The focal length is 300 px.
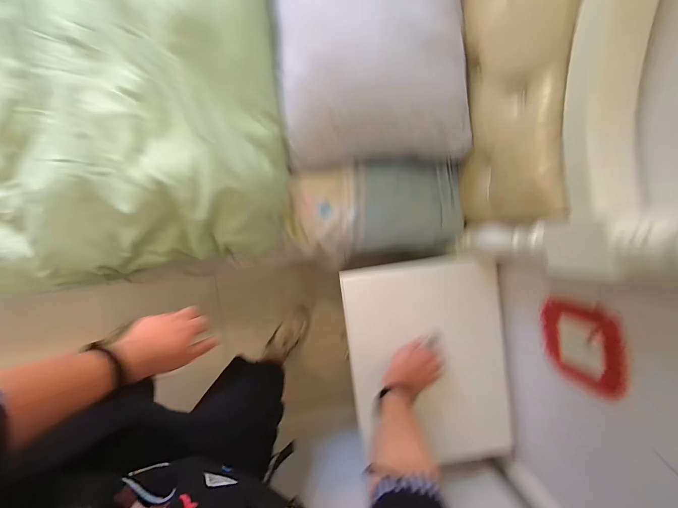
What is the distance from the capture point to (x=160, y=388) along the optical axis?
110.9 centimetres

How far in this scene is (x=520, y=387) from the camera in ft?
2.595

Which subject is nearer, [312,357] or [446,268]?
[446,268]

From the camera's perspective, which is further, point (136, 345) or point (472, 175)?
point (472, 175)

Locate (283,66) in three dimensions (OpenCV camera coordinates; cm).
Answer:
(-11.6, -39.2, 63.3)

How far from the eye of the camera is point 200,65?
576 mm

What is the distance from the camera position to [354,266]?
97.5 cm

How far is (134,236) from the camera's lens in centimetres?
59.8

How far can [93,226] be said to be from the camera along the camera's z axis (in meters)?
0.579

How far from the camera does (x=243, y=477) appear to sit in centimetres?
87.7

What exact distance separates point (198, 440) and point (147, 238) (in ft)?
1.996

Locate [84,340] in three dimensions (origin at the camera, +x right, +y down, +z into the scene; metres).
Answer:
(-0.593, 0.202, 0.707)

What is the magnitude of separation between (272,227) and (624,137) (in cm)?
62.1

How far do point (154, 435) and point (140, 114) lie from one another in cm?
58.1

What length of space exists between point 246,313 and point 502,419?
3.182 feet

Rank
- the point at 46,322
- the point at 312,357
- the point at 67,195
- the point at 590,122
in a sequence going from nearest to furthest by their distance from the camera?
the point at 590,122 < the point at 67,195 < the point at 46,322 < the point at 312,357

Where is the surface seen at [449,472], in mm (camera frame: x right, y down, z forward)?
(296, 588, 813)

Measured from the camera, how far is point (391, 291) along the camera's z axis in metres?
0.915

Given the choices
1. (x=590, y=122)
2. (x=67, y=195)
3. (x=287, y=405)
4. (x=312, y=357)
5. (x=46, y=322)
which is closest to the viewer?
(x=590, y=122)

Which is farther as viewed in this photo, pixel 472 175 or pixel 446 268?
pixel 446 268

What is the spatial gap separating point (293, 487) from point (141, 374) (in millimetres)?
702

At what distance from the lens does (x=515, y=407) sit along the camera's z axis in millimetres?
808

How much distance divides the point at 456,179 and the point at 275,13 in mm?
527
